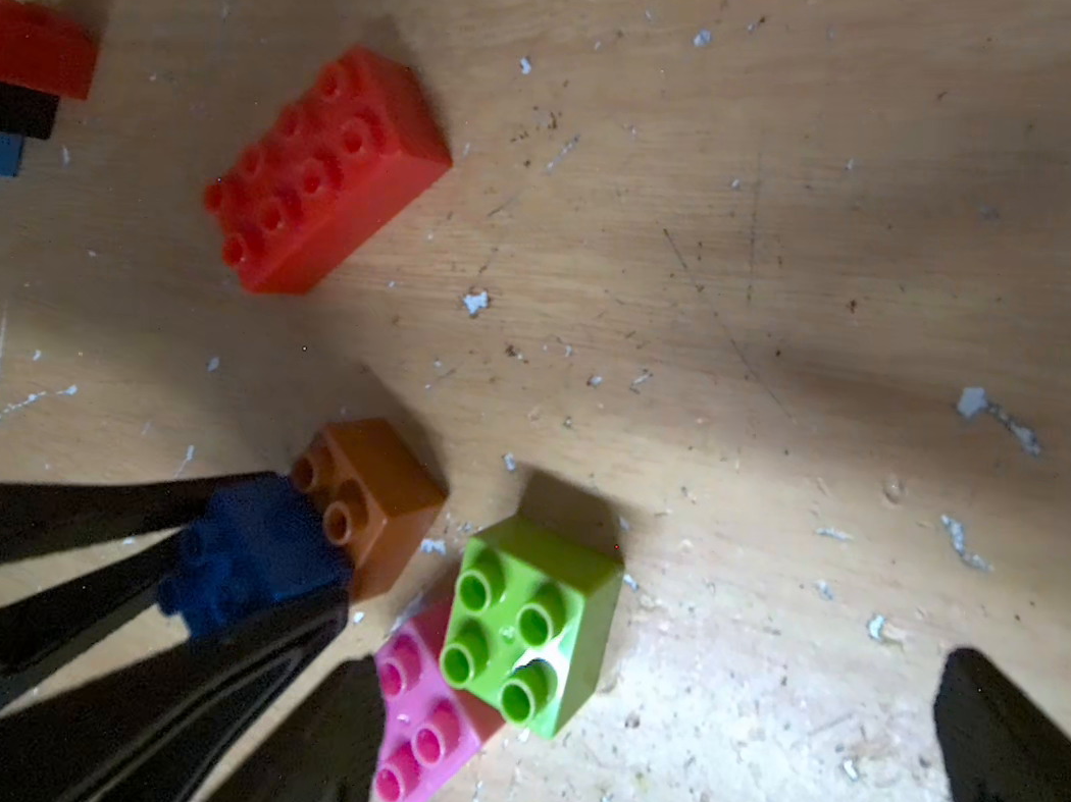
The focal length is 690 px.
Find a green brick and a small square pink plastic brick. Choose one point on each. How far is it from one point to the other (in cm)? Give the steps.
Green brick: pixel (538, 590), depth ≈ 14.7 cm
Small square pink plastic brick: pixel (442, 722), depth ≈ 15.3 cm
Gap in the image plane ≈ 3.8 cm
Depth gap = 15.3 - 14.7 = 0.6 cm
Total distance = √(gap in the image plane² + depth gap²) = √(3.8² + 0.6²) = 3.8 cm
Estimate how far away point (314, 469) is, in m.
0.175
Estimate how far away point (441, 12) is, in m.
0.185
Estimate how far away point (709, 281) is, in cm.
15.3
